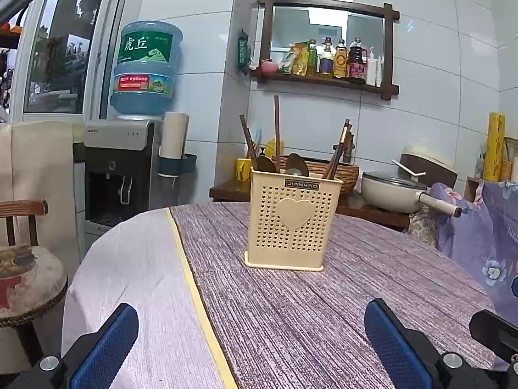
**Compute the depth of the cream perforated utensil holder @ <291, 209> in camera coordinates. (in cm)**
Approximately 42cm.

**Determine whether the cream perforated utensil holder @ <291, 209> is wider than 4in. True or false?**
True.

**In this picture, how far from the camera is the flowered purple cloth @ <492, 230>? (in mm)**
It's roughly 857mm from the lens.

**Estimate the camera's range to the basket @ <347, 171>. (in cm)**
The basket @ <347, 171> sits about 103cm away.

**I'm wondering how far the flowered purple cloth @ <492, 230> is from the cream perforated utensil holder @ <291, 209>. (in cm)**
It's about 105cm.

